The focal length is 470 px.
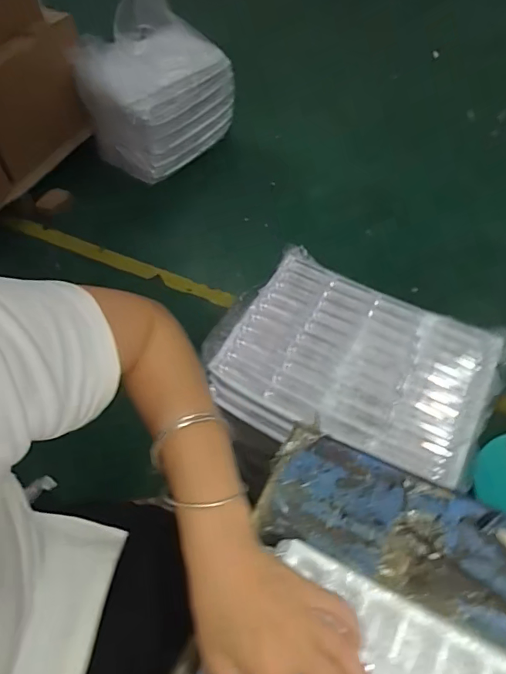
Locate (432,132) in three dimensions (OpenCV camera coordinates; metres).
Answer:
(0.723, -0.831, 1.881)

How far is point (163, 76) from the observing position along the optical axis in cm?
143.5

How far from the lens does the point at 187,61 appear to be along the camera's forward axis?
1.486 metres

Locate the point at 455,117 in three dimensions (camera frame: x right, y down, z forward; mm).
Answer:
(814, -888, 1876)

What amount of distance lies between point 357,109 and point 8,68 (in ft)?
4.138

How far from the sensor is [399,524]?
43.8 centimetres

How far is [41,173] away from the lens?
1541 mm

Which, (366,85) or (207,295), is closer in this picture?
(207,295)

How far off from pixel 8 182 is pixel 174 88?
1.955ft

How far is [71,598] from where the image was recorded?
361 mm

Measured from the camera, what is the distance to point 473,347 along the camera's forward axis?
787mm

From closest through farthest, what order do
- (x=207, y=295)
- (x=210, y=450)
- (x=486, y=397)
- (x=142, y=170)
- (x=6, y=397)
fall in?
(x=6, y=397) < (x=210, y=450) < (x=486, y=397) < (x=207, y=295) < (x=142, y=170)

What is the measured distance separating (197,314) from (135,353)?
1.003 m

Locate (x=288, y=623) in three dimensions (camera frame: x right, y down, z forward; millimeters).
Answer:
(22, 178, 294)

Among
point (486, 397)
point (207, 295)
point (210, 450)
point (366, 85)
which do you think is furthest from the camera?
point (366, 85)

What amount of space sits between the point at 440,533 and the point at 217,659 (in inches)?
9.38

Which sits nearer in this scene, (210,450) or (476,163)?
(210,450)

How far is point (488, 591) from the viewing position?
0.402m

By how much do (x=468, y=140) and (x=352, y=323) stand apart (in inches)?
58.05

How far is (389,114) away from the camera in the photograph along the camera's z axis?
1897 mm

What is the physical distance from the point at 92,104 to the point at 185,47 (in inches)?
14.67

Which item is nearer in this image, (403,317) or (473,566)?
(473,566)

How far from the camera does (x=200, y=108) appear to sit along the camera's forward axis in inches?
60.55
